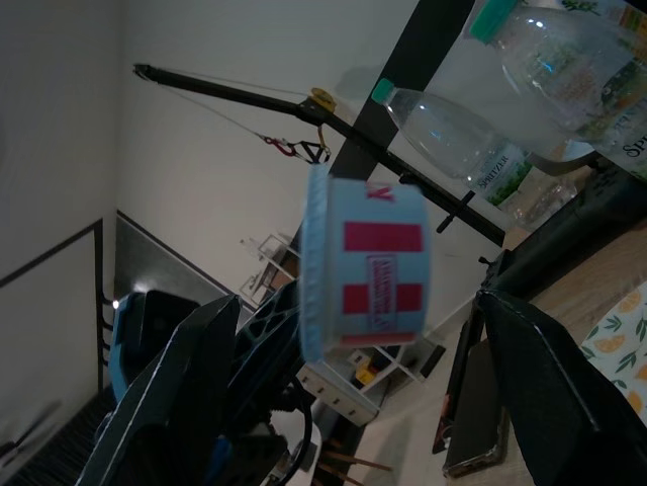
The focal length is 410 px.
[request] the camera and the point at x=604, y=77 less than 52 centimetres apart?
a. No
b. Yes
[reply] b. Yes
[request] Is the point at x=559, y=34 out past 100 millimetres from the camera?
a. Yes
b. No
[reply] a. Yes
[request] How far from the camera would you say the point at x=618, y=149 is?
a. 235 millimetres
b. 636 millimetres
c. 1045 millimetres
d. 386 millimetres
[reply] a. 235 millimetres
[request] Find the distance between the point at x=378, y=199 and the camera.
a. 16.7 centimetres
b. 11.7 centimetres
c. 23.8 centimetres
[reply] b. 11.7 centimetres
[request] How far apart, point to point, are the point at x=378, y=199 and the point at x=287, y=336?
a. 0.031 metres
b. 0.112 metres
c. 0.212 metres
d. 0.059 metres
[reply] d. 0.059 metres
